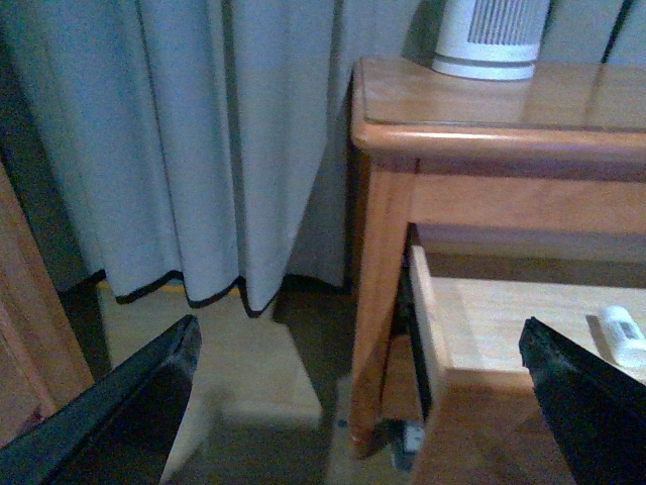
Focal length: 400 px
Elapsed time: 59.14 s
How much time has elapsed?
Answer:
The elapsed time is 59.14 s.
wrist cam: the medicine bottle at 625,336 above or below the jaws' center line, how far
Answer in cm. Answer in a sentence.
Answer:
Seen from the wrist camera, the medicine bottle at 625,336 sits off the gripper axis vertically, at 13.6 cm down.
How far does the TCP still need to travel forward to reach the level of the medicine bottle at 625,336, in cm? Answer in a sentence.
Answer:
Measured along the approach axis, the fingertips are short of the medicine bottle at 625,336 by 14.6 cm.
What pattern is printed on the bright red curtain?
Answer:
The curtain is plain and grey-blue, not red.
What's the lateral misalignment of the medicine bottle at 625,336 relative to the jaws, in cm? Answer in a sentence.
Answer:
Lining my fingers up with the medicine bottle at 625,336 takes a sideways move of 21.6 cm to the right.
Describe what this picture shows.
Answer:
A wooden cabinet with an open drawer holding a small white bottle stands beside a grey-blue curtain, with a white slotted cylinder on top and dark gripper fingers at the lower edges.
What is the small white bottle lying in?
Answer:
The small white bottle is lying in the open drawer.
